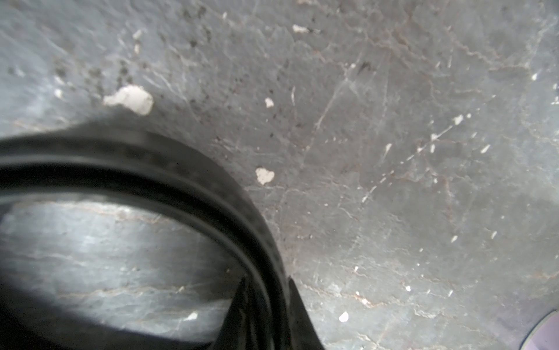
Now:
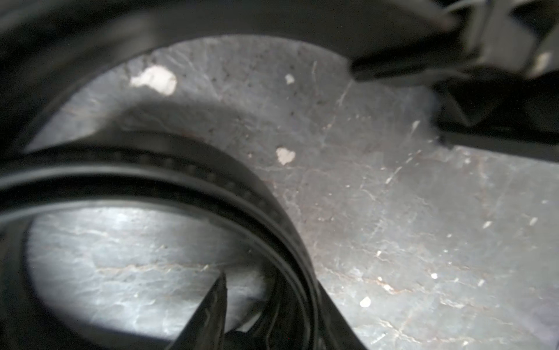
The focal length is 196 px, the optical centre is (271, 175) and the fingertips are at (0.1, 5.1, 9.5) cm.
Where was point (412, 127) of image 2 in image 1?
[385, 149]
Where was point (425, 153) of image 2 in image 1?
[397, 174]
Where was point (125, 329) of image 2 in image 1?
out of view
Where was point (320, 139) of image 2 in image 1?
[299, 160]
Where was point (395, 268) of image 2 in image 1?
[372, 282]
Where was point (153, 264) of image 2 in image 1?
[124, 287]
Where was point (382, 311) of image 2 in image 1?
[360, 325]
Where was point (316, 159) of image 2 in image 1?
[295, 178]
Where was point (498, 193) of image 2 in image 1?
[463, 209]
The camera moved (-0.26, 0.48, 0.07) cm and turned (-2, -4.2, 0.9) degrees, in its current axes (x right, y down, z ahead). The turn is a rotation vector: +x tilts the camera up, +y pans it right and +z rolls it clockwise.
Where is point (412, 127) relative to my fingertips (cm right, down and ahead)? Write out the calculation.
In image 1: (385, 149)
Lens distortion: small, but non-square pixels can throw off triangulation
Estimated depth ≈ 9.2 cm
Right of the camera = (x - centre x) * depth / focal length = (412 - 271) * 9.2 / 196 = 6.6 cm
Down from the camera = (y - centre y) * depth / focal length = (127 - 175) * 9.2 / 196 = -2.3 cm
Offset = (right, down, depth) - fingertips = (6.6, -2.3, 9.2) - (0.1, 5.1, 9.5) = (6.5, -7.4, -0.3) cm
Would closing now pinch that exact spot? no
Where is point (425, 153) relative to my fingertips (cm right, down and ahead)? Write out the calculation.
In image 1: (397, 174)
Lens distortion: small, but non-square pixels can throw off triangulation
Estimated depth ≈ 9.9 cm
Right of the camera = (x - centre x) * depth / focal length = (425 - 271) * 9.9 / 196 = 7.8 cm
Down from the camera = (y - centre y) * depth / focal length = (153 - 175) * 9.9 / 196 = -1.1 cm
Offset = (right, down, depth) - fingertips = (7.8, -1.1, 9.9) - (0.1, 5.1, 9.5) = (7.7, -6.2, 0.4) cm
Would closing now pinch that exact spot? no
